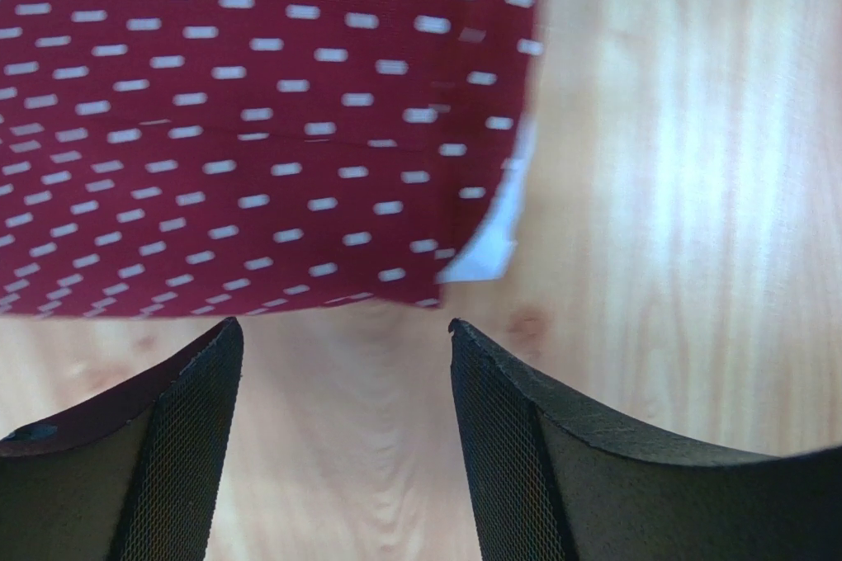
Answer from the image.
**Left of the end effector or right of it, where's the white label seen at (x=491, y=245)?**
That's right.

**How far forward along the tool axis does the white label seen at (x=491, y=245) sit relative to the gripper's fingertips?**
About 2.5 cm.

